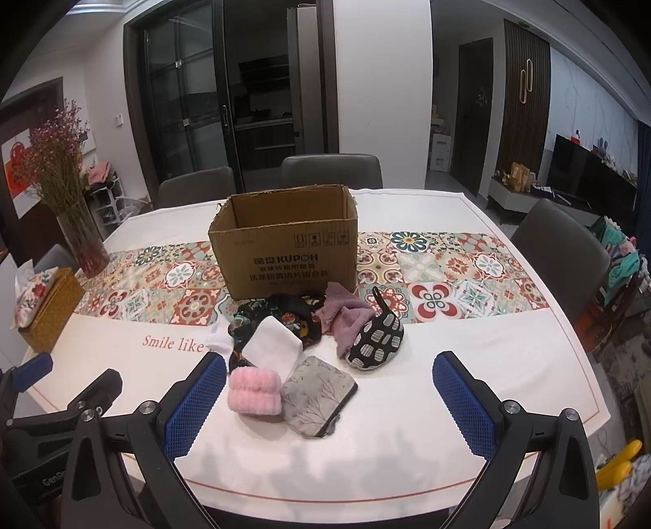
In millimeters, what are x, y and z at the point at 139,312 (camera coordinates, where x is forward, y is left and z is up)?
(437, 421, -72)

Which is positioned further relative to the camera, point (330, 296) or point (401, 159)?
point (401, 159)

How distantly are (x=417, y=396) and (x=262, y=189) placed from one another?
2.93 m

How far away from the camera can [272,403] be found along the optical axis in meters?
0.25

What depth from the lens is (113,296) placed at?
477 mm

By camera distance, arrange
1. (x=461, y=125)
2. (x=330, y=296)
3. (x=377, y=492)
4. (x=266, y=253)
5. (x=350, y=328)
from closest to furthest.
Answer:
(x=377, y=492), (x=350, y=328), (x=266, y=253), (x=330, y=296), (x=461, y=125)

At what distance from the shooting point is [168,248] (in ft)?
2.06

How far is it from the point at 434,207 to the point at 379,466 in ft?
2.39

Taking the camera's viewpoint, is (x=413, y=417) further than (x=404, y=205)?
No

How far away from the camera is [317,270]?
415 mm

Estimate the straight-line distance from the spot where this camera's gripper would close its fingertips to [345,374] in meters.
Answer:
0.22

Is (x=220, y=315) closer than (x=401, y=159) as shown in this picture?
Yes

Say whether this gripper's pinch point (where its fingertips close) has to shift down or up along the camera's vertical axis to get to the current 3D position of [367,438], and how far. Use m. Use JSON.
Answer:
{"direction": "down", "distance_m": 0.161}

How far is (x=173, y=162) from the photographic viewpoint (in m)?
1.59

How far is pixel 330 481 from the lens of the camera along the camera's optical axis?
0.23 meters

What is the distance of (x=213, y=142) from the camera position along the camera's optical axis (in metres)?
1.52

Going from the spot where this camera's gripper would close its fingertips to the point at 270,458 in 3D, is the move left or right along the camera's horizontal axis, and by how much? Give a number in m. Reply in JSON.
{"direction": "left", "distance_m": 0.074}

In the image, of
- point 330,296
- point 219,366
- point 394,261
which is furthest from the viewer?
point 394,261

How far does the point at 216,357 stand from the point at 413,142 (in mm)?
1714

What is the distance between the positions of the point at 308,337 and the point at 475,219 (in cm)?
64.4

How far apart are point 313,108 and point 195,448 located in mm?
1851

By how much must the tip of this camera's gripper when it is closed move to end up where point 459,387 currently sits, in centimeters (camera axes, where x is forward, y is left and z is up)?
(-4.8, -4.9, -0.5)

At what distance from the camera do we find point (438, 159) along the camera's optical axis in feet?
10.66

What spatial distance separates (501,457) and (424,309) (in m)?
0.40

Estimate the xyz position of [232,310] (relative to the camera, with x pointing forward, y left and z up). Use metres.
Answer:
(0.440, 0.181, -0.055)

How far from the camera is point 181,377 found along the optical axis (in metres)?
0.33

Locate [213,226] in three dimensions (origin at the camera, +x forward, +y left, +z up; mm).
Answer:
(374, 190, 88)
